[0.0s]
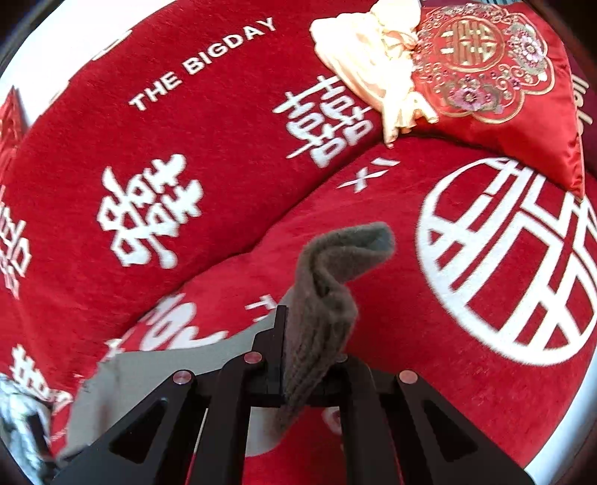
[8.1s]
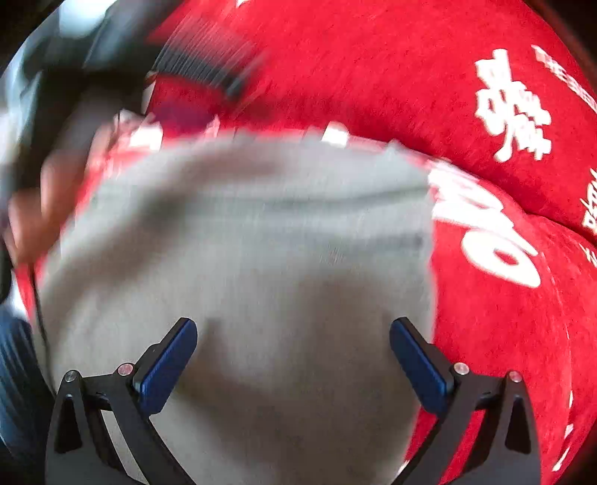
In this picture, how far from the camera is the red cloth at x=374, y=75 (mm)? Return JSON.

{"value_mm": 236}

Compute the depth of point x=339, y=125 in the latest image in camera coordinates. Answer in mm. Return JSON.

{"value_mm": 315}

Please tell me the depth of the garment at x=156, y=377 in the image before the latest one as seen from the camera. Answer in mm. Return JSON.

{"value_mm": 237}

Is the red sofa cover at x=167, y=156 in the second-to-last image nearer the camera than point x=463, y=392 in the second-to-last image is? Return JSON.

{"value": false}

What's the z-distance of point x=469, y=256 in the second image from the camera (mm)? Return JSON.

{"value_mm": 166}

